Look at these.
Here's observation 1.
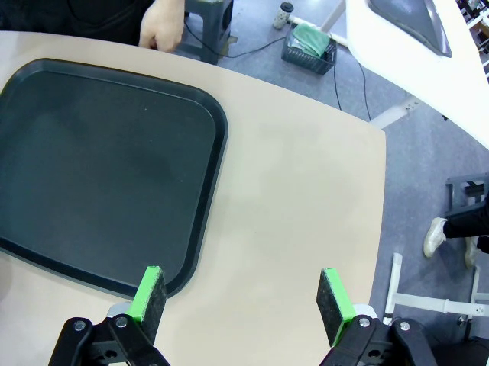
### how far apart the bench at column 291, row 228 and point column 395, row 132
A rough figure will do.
1.4m

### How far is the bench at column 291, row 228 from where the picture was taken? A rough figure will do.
0.3m

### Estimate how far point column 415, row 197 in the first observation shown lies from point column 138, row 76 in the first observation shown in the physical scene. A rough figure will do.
1.5m

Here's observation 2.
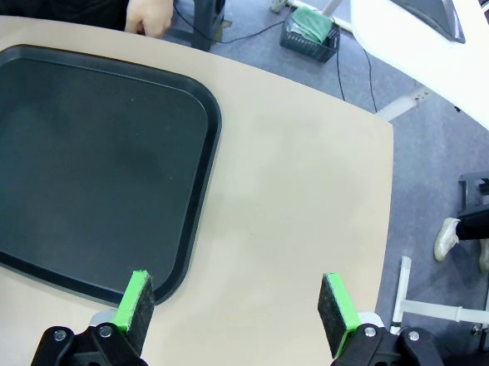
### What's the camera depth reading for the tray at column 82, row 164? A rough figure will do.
0.3m

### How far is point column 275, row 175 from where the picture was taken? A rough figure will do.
0.4m

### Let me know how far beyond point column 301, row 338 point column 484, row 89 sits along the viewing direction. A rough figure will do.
0.2m

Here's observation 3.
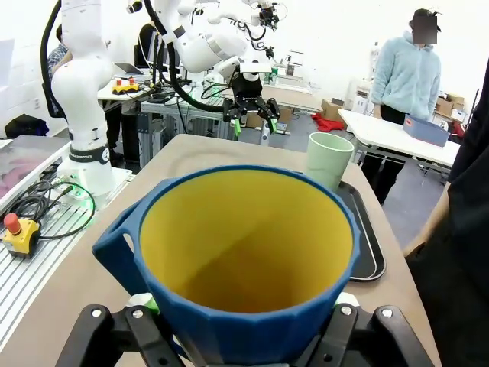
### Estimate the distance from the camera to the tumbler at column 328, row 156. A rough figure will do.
0.5m

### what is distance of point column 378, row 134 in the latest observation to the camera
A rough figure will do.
1.2m

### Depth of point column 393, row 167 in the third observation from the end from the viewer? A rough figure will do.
1.4m

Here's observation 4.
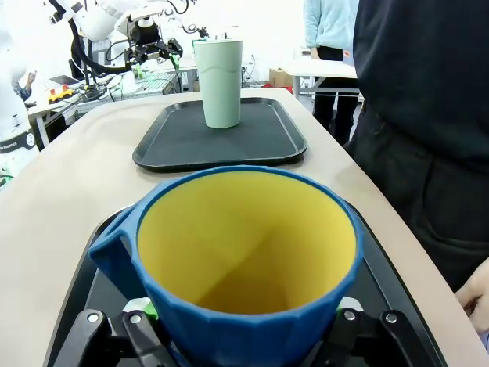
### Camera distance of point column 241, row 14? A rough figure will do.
3.9m

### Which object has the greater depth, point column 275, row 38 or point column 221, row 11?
point column 275, row 38

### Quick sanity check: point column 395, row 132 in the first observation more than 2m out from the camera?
nope

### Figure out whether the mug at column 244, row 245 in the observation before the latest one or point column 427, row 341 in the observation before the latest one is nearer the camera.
the mug at column 244, row 245 in the observation before the latest one

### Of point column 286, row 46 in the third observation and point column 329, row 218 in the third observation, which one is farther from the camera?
point column 286, row 46 in the third observation

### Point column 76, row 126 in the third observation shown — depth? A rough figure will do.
0.6m

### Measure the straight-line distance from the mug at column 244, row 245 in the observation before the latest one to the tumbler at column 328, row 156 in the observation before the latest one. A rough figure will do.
0.4m

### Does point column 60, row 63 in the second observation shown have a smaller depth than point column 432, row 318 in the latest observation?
nope

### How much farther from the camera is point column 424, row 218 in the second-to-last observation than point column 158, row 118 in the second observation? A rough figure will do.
1.9m

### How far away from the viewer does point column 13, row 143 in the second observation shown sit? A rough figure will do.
0.3m

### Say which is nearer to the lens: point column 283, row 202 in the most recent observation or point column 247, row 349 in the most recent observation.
point column 247, row 349 in the most recent observation

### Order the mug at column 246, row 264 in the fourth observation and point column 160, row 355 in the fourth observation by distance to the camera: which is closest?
point column 160, row 355 in the fourth observation

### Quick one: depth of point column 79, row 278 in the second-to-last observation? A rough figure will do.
0.3m

